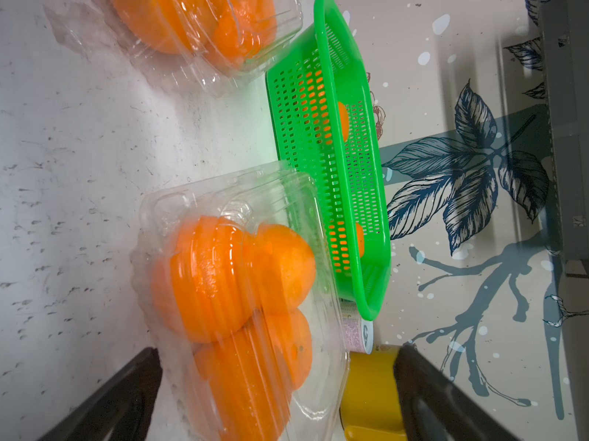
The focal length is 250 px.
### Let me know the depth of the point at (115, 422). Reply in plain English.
Relative to the camera, the point at (115, 422) sits at a depth of 0.068 m.

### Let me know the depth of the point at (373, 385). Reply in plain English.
Relative to the camera, the point at (373, 385) sits at a depth of 0.419 m.

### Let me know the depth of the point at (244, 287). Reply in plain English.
Relative to the camera, the point at (244, 287) sits at a depth of 0.151 m.

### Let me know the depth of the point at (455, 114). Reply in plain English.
Relative to the camera, the point at (455, 114) sits at a depth of 0.537 m.

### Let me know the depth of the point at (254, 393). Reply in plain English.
Relative to the camera, the point at (254, 393) sits at a depth of 0.146 m.

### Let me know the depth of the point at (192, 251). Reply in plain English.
Relative to the camera, the point at (192, 251) sits at a depth of 0.136 m.

